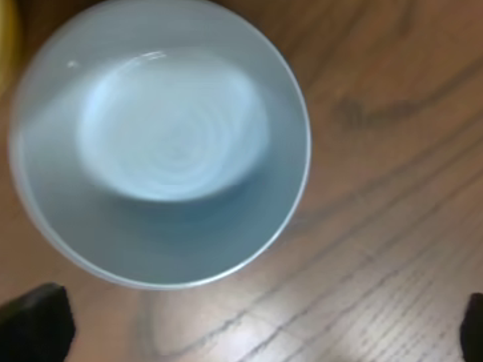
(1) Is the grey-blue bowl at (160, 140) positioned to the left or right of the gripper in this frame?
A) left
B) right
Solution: A)
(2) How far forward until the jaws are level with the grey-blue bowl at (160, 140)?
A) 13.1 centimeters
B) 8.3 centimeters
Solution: A)
